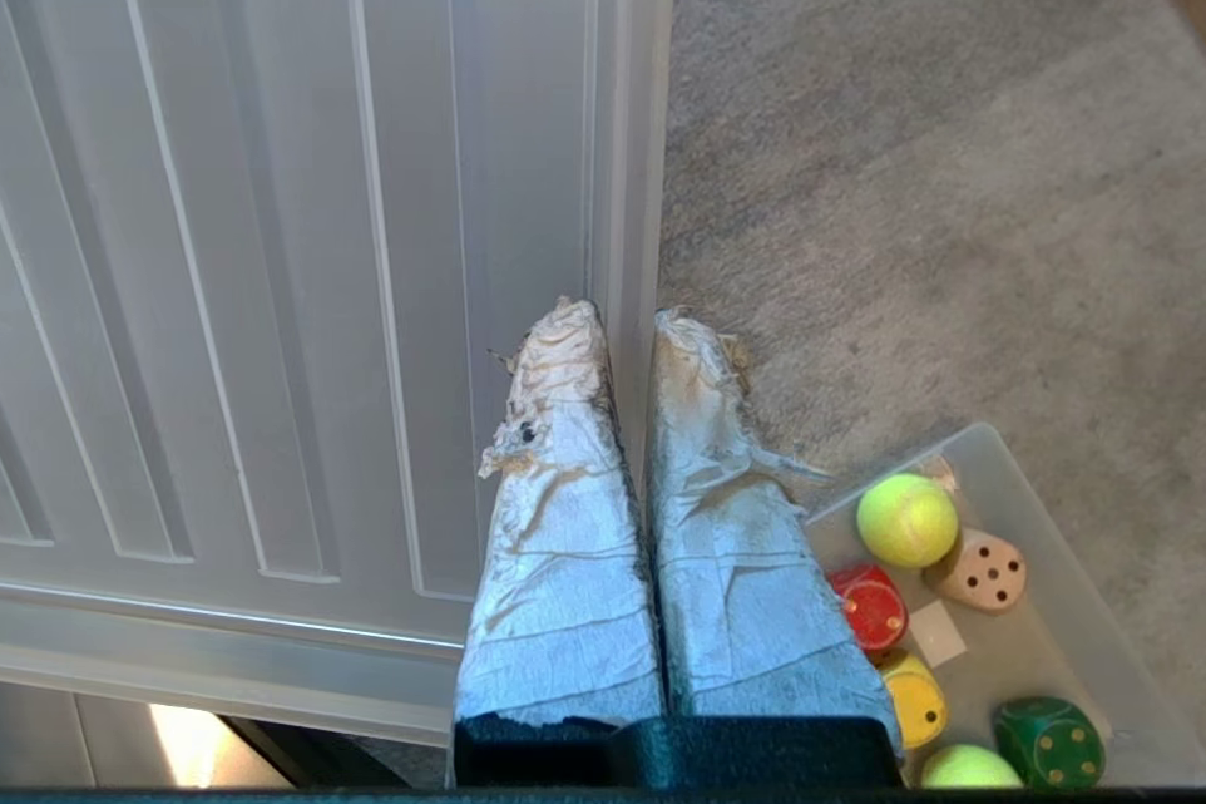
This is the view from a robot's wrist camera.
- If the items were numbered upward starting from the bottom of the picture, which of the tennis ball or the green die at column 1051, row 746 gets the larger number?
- the tennis ball
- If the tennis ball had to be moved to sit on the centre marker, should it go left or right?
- left
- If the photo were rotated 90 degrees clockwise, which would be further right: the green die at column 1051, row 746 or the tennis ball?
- the tennis ball
